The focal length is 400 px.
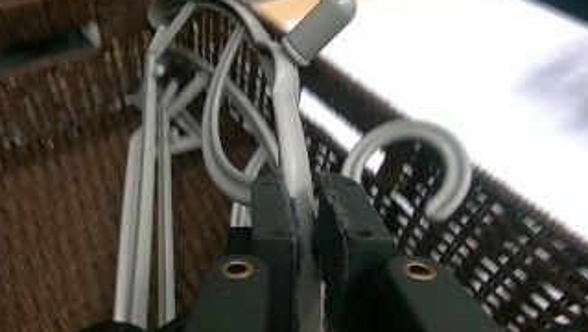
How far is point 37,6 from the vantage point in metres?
0.27

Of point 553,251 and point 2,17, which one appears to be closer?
point 553,251

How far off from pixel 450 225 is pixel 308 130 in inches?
4.46

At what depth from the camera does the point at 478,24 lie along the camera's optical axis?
2.012 feet

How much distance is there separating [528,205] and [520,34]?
510mm

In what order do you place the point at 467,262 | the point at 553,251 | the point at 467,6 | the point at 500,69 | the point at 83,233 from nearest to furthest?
the point at 553,251
the point at 467,262
the point at 83,233
the point at 500,69
the point at 467,6

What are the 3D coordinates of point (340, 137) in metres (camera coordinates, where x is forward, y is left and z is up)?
(0.403, -0.045, 0.028)

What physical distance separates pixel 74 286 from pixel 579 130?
1.708 feet

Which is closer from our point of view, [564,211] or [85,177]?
[85,177]

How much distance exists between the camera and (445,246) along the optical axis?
0.780ft

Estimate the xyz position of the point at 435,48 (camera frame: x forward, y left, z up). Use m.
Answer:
(0.548, -0.187, 0.155)

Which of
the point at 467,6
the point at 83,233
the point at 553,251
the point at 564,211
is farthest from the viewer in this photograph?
the point at 467,6

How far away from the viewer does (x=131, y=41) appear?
0.33 m

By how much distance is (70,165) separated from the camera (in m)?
0.31

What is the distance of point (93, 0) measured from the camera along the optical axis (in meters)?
0.29

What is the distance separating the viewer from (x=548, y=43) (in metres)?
0.60

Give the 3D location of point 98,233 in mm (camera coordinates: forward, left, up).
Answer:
(272, 138, -47)

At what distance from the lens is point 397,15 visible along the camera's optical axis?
600mm

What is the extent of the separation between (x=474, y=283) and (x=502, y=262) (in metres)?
0.02

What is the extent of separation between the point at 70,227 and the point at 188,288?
0.318ft

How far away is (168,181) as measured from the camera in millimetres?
292

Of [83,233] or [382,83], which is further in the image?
[382,83]

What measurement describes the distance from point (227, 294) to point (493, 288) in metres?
0.21
